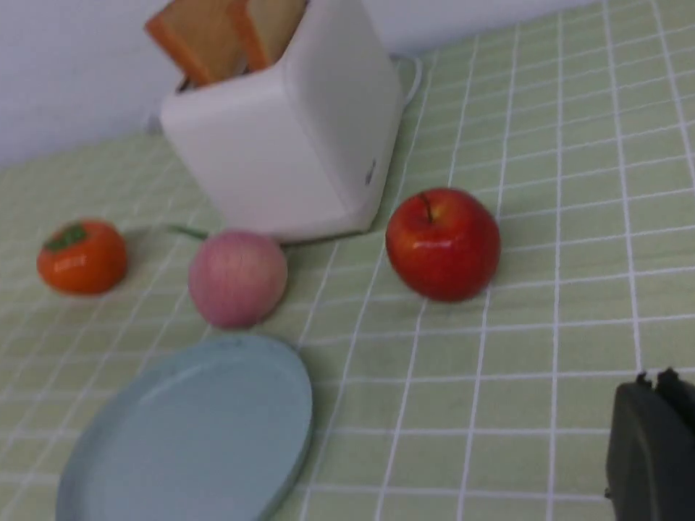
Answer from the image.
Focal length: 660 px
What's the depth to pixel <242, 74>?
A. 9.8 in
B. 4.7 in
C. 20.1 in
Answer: C. 20.1 in
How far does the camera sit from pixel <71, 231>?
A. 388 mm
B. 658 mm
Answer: B. 658 mm
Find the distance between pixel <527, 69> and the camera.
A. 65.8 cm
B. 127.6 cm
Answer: A. 65.8 cm
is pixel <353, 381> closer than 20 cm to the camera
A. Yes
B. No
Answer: B. No
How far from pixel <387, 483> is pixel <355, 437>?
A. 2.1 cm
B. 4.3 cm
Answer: B. 4.3 cm
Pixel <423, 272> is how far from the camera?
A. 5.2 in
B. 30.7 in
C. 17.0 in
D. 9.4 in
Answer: C. 17.0 in
